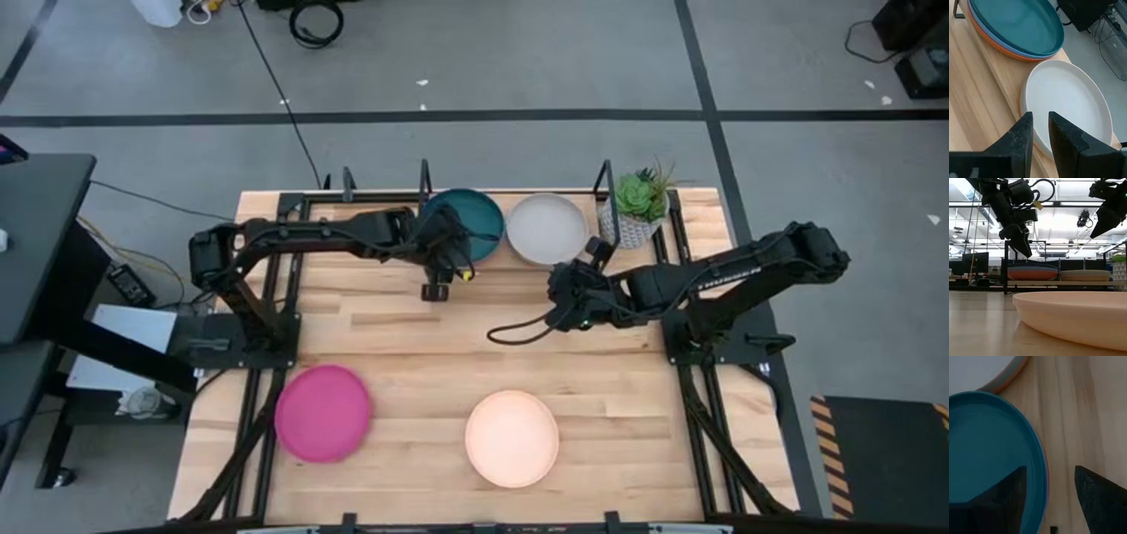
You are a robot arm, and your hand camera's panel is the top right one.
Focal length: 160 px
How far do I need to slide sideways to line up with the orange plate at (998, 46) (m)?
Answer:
For the orange plate at (998, 46): 0.056 m left.
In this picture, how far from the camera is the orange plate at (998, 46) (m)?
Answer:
Close to 0.249 m.
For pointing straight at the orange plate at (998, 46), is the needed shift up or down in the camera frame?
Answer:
It's up.
